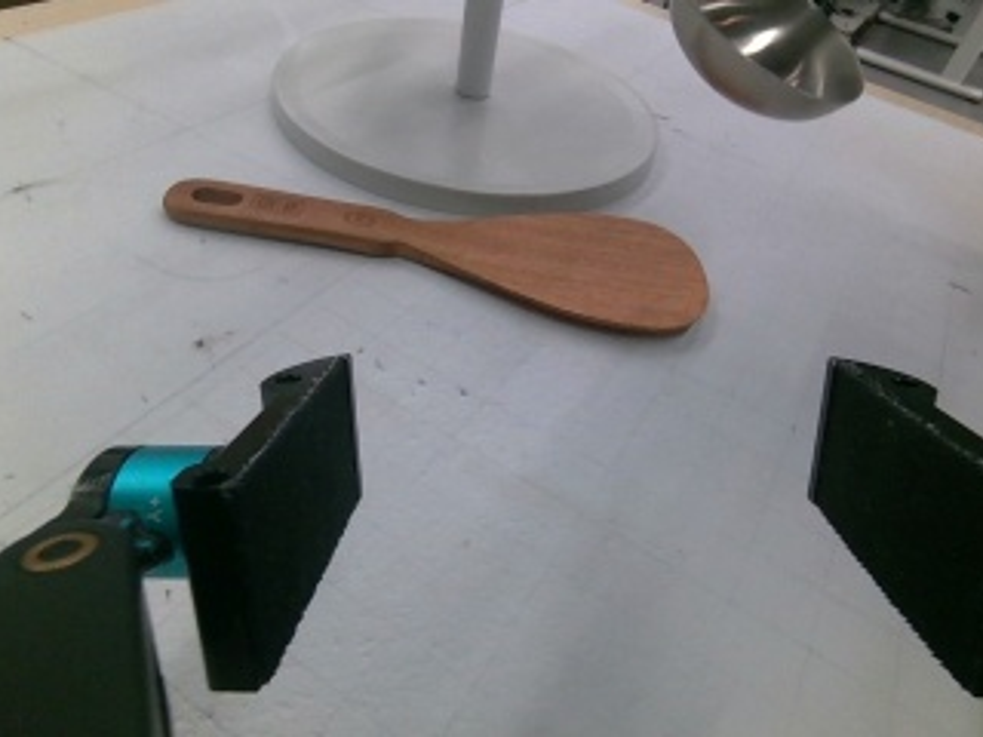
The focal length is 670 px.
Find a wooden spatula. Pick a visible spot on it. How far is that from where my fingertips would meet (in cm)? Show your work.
Where the fingertips would meet: at (579, 411), depth ≈ 11.4 cm
Wooden spatula: at (591, 268), depth ≈ 27.8 cm
Forward = object depth - fingertip depth = 27.8 - 11.4 = 16.4 cm
Right of the fingertips ≈ 1.9 cm
Down from the fingertips ≈ -4.9 cm
Straight-line distance = √(forward² + right² + down²) = √(16.4² + 1.9² + (-4.9)²) = 17.2 cm
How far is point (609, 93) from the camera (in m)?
0.394
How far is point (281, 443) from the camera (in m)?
0.081
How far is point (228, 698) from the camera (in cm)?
15.1
